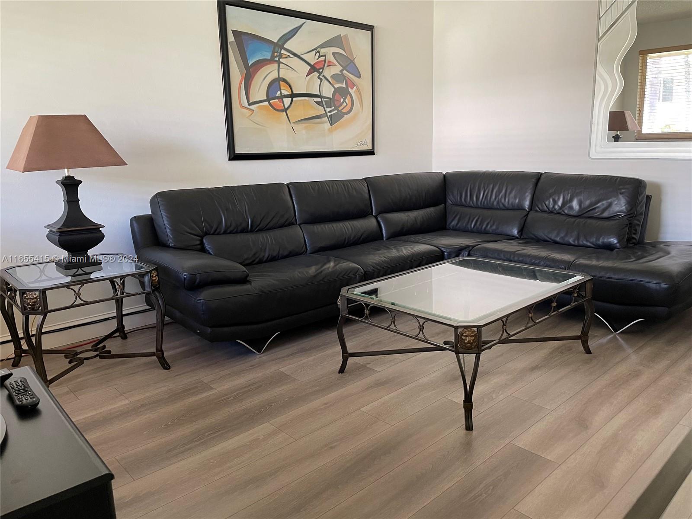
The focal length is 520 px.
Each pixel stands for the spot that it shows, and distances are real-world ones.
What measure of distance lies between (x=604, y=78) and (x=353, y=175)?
2.03m

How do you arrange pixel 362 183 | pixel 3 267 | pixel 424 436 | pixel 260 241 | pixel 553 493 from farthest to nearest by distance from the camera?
1. pixel 362 183
2. pixel 260 241
3. pixel 3 267
4. pixel 424 436
5. pixel 553 493

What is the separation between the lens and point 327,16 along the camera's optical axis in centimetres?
402

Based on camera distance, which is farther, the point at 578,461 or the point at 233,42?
the point at 233,42

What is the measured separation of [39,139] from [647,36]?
382 centimetres

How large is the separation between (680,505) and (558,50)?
138 inches

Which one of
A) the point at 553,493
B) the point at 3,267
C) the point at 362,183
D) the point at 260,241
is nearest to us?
the point at 553,493

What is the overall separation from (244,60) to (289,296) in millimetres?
1777

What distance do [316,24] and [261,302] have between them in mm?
2338

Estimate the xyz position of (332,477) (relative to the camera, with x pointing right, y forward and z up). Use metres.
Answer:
(-0.05, 1.80, -0.75)

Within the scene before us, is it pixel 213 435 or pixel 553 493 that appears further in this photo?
pixel 213 435

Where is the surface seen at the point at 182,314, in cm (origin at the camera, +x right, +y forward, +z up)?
(-91, 290, -30)

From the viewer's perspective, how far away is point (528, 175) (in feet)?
13.5

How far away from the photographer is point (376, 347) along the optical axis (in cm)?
295

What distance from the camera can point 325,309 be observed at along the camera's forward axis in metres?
3.11

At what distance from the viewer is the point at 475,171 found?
4.48 metres

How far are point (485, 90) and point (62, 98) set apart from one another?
332 cm

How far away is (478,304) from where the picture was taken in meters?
2.32

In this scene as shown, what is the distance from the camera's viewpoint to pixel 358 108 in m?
4.32

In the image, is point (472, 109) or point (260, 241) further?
point (472, 109)

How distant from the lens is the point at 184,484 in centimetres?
178

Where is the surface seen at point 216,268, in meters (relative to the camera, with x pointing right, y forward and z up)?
(-0.67, 2.73, -0.05)

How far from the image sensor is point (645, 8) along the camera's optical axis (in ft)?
11.8
